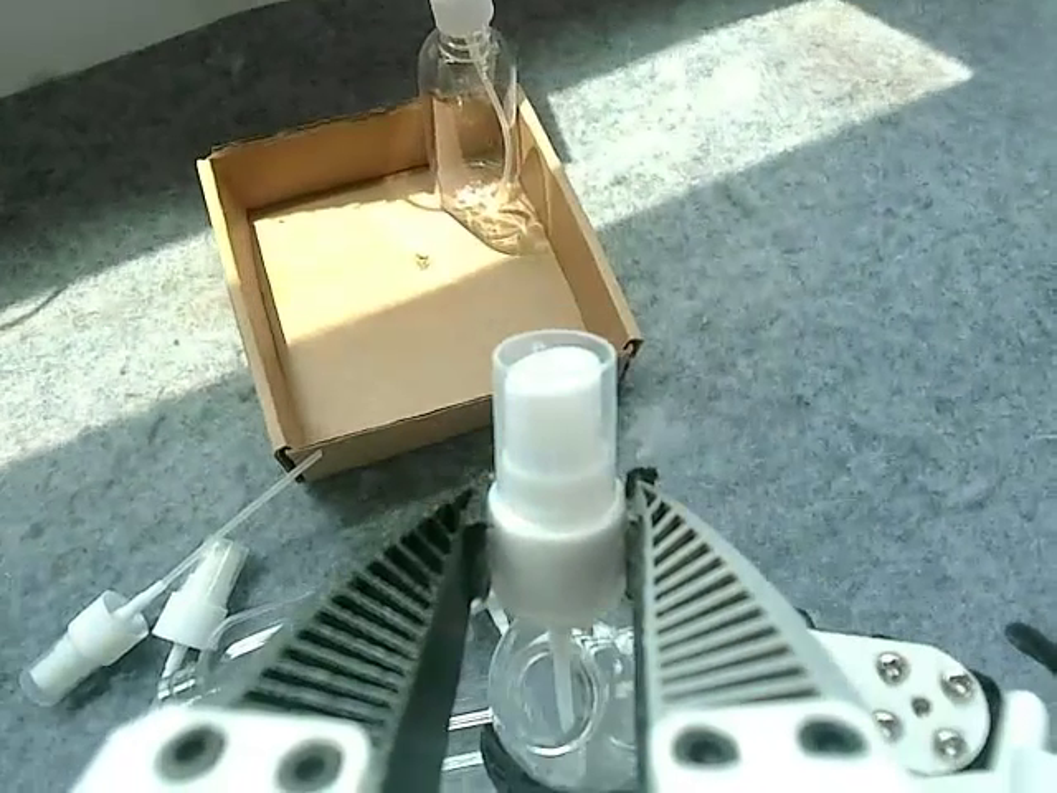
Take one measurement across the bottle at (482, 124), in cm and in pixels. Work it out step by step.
Real size ≈ 4.1 cm
Opposite edges: (426, 133), (516, 120)
Apparent size = sqrt((516 - 426)^2 + (133 - 120)^2) = 91 px
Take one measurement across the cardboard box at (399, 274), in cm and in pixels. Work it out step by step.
Real size ≈ 15.3 cm
Opposite edges: (238, 321), (587, 221)
Apparent size = sqrt((587 - 238)^2 + (321 - 221)^2) = 363 px
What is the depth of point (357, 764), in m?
0.073
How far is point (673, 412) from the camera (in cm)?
33.9
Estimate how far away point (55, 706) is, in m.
0.281
